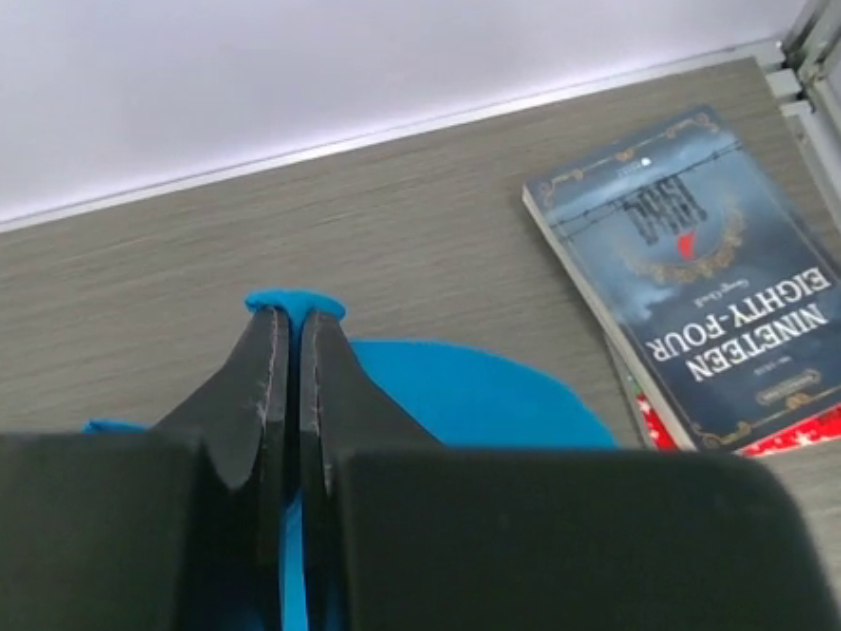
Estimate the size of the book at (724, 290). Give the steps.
Physical span ≈ 20.7 cm
Opposite edges: (627, 137), (805, 418)
Span in the image = √((805 − 627)² + (418 − 137)²) = 333 px
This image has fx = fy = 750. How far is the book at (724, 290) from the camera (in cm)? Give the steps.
Distance from the camera = focal length × physical span ÷ span in the image = 750 × 20.7 ÷ 333 = 46.6 cm
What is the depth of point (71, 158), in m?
0.593
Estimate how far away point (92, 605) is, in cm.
3.0
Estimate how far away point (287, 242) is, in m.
0.589
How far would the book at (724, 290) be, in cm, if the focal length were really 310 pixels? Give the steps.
Distance from the camera = focal length × physical span ÷ span in the image = 310 × 20.7 ÷ 333 = 19.3 cm
